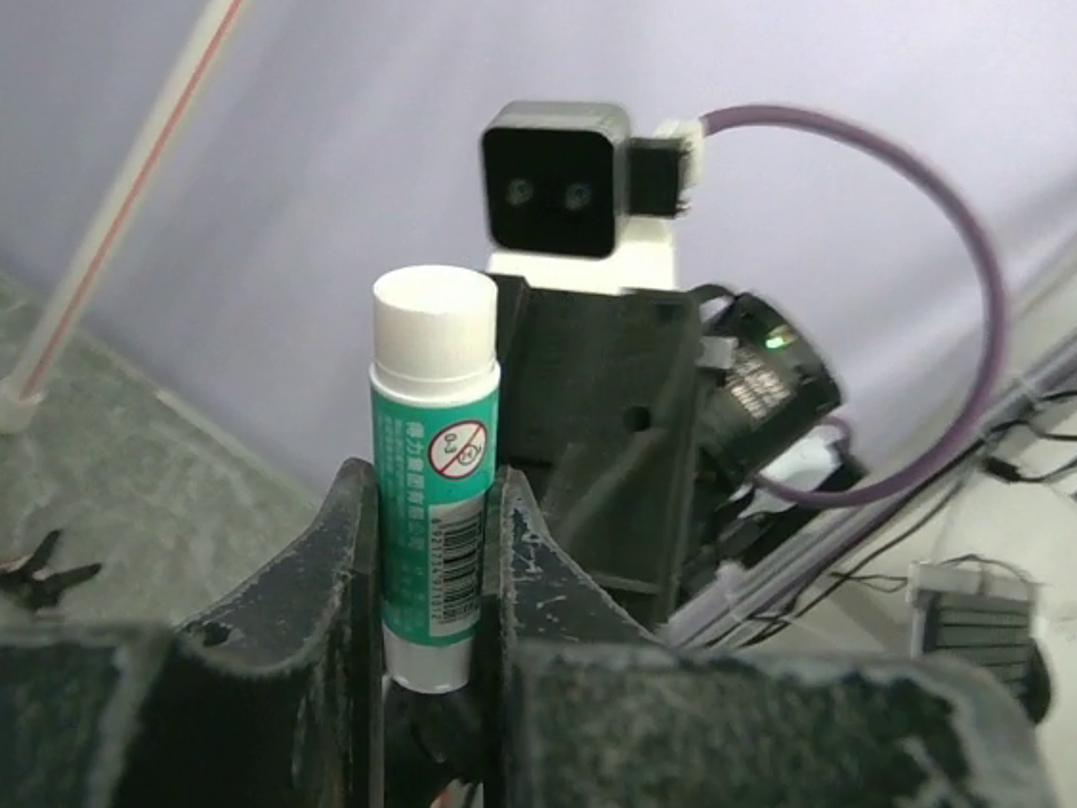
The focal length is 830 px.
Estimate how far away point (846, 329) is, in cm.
81.9
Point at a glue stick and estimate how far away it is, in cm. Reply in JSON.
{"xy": [436, 373], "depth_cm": 11.3}
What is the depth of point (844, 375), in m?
0.842
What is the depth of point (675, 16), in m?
0.709
